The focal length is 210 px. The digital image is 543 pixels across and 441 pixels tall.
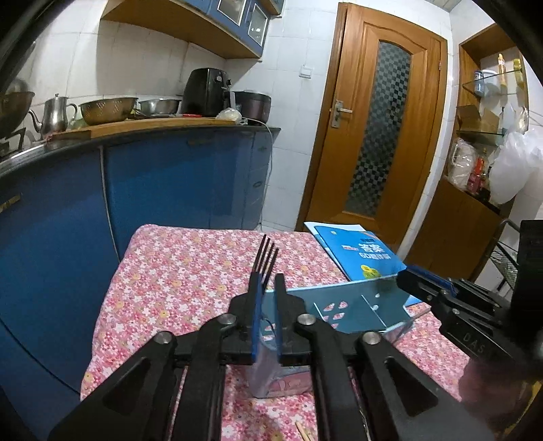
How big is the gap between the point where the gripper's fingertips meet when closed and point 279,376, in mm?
88

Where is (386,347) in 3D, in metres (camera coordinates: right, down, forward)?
(0.041, 0.043, 0.057)

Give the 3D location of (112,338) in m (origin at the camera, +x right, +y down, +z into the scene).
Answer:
(-0.185, 0.131, 0.165)

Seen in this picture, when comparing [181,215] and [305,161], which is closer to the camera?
[181,215]

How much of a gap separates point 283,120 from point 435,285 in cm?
144.4

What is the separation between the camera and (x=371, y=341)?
0.202 feet

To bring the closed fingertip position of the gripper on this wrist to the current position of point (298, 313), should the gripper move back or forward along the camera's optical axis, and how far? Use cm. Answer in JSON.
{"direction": "back", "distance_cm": 4.5}

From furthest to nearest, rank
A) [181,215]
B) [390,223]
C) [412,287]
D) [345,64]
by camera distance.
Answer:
1. [390,223]
2. [345,64]
3. [181,215]
4. [412,287]

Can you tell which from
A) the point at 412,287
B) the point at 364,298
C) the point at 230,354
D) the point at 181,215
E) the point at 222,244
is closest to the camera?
the point at 230,354

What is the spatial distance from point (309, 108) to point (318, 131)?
0.177 metres

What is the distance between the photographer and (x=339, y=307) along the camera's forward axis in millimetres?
206

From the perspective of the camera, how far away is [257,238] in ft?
1.426

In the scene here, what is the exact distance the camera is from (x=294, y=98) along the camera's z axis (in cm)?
124.5

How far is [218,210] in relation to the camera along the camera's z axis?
939 mm

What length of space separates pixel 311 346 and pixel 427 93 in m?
1.649

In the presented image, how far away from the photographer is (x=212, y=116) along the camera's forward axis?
910mm

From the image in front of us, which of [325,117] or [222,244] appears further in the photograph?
[325,117]

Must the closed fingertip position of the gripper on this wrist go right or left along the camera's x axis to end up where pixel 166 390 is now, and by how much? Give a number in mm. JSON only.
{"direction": "left", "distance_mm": 34}

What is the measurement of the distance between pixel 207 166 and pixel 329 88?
985 mm

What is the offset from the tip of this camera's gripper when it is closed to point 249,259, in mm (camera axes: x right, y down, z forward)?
(-37, 24, 237)

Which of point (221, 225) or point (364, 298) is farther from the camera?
point (221, 225)

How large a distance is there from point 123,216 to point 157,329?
347 millimetres

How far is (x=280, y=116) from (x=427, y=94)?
1099 mm

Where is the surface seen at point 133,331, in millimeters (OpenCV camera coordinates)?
(-164, 125, 186)

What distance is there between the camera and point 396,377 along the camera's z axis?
0.047 meters

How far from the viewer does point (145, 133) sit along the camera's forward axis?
1.313ft

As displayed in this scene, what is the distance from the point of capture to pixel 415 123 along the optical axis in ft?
3.379
